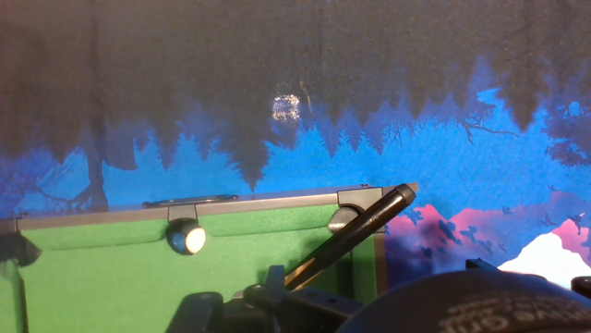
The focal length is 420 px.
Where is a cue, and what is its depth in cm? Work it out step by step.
Location: (397, 200)
Opposite edges: (341, 228), (355, 246)
Size in pixels = √((355 - 341)² + (246 - 228)²) = 23 px
Real size ≈ 1.9 cm
Distance = focal length × real size / size in pixels = 420 × 1.9 / 23 = 34.7 cm
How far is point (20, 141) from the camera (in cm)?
42.7
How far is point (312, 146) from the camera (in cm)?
42.5
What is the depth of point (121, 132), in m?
0.425
